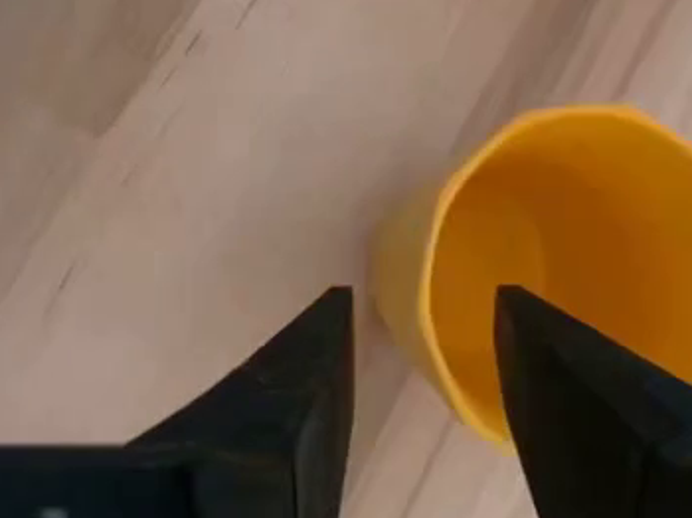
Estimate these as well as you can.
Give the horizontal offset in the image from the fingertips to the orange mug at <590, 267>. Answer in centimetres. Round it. Just about 7 cm to the right.
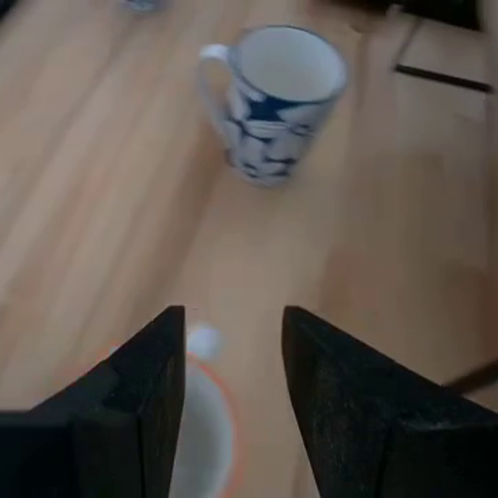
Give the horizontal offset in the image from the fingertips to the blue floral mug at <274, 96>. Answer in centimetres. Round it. Just about 4 cm to the right.
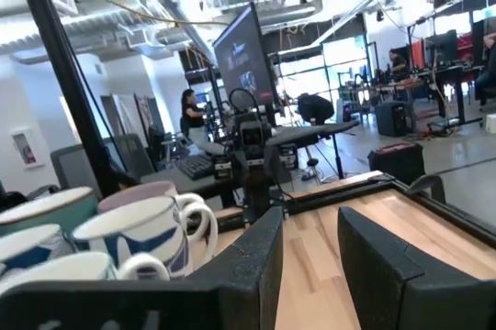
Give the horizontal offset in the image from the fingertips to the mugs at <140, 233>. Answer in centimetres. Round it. Just about 12 cm to the left.
